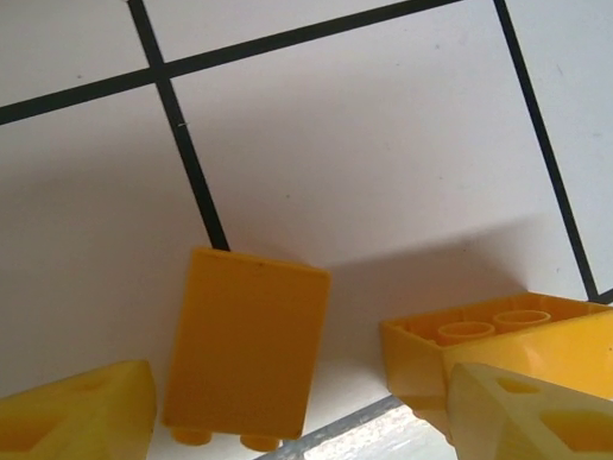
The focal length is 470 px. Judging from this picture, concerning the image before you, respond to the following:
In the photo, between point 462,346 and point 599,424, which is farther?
point 462,346

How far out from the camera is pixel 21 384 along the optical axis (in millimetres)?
105

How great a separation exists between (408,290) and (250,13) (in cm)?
8.4

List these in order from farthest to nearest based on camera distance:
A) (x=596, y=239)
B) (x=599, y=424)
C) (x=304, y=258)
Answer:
(x=596, y=239)
(x=304, y=258)
(x=599, y=424)

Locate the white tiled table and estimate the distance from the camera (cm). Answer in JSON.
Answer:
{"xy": [334, 105], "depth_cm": 12.3}

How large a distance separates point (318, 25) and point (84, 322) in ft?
0.310

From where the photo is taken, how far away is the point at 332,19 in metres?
0.123

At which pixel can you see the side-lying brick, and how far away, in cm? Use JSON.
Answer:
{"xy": [244, 348], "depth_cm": 10.3}

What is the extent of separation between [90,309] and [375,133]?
0.276 feet

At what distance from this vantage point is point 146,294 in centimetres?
11.2

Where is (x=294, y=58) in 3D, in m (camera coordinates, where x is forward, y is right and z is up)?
(0.121, -0.003, 0.045)

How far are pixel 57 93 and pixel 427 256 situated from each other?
0.102 m

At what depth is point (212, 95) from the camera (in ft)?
0.379

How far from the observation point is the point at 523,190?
13.8cm

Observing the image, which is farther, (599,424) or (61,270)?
(61,270)

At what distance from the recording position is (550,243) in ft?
0.460

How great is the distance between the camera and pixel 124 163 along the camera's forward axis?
110mm

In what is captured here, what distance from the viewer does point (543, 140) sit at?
0.140 metres

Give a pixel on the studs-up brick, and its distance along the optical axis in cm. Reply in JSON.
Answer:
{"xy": [511, 342], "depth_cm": 10.4}

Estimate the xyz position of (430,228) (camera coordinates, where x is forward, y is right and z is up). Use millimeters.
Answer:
(130, 34, 0)
